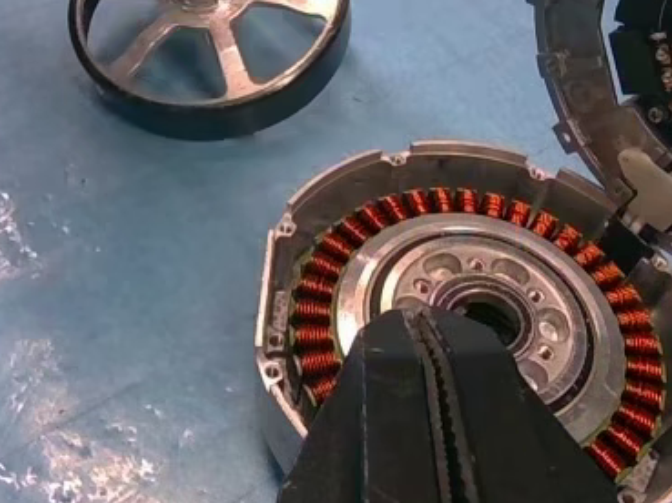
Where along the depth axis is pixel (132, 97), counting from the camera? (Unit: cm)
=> 21.0 cm
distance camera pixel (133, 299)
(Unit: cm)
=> 18.0 cm
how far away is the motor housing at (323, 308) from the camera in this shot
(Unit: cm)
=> 15.3 cm
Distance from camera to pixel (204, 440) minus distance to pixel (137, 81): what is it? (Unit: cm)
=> -7.2 cm
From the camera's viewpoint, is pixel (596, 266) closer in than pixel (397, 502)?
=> no
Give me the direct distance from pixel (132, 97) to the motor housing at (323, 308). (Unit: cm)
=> 9.9 cm
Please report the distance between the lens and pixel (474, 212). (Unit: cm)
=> 17.4 cm
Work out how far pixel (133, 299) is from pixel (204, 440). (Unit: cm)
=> 4.2 cm
